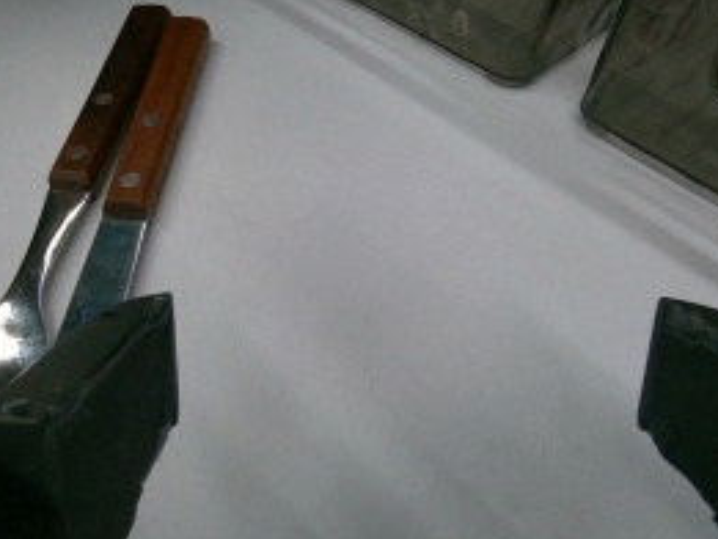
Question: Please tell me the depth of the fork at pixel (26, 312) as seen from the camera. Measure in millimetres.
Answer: Looks like 151 millimetres.

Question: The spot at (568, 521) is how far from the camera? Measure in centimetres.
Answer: Looks like 12.6 centimetres.

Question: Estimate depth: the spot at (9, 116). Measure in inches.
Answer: Maybe 8.0 inches.

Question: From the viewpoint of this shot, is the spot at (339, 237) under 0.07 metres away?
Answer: no

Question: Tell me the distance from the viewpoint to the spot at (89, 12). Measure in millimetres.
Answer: 245 millimetres.

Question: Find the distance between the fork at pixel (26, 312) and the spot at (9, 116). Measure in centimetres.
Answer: That's roughly 8.9 centimetres.

